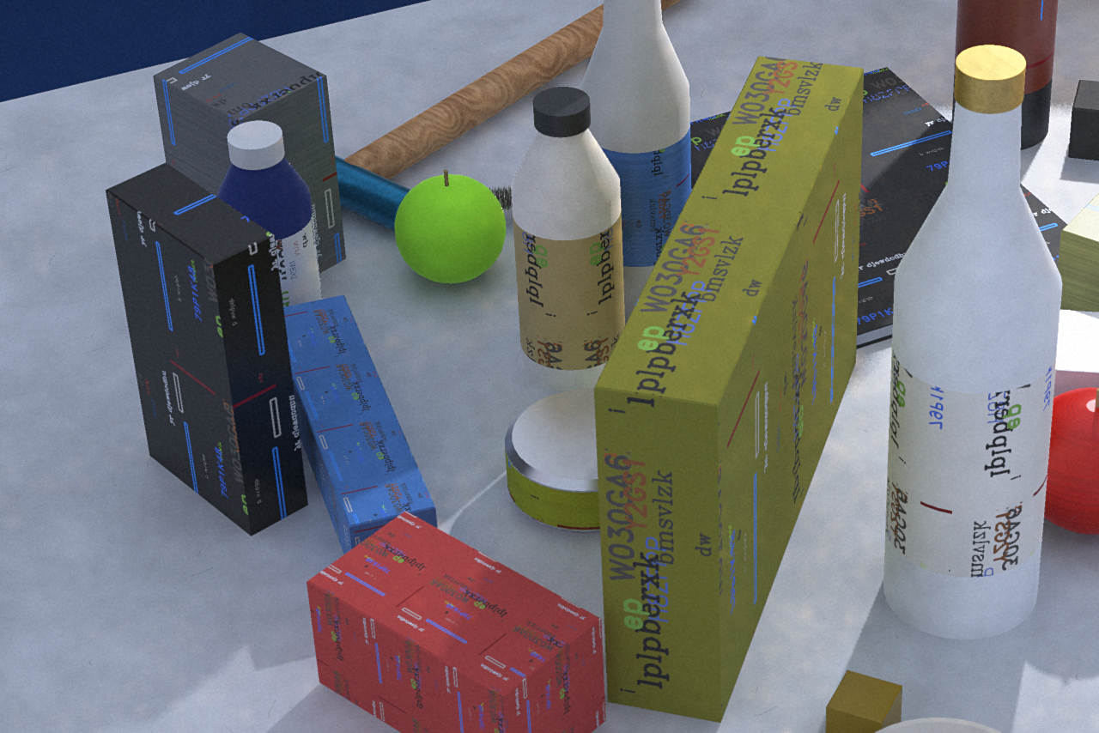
Need to know the nearer one: the hammer at (458, 118) or the box at (209, 346).
Answer: The box.
Estimate how far from the lens the surface at (839, 287) is. Give it in m.
Answer: 1.43 meters.
Is the cube at (863, 705) further away from the camera than the surface at (868, 260)? Return a boolean.
Answer: False
Camera-to-surface at (380, 679) range in m?
Answer: 1.29 meters.
For this image, determine the depth of the surface at (854, 316). Give it in m.
Answer: 1.49 meters.
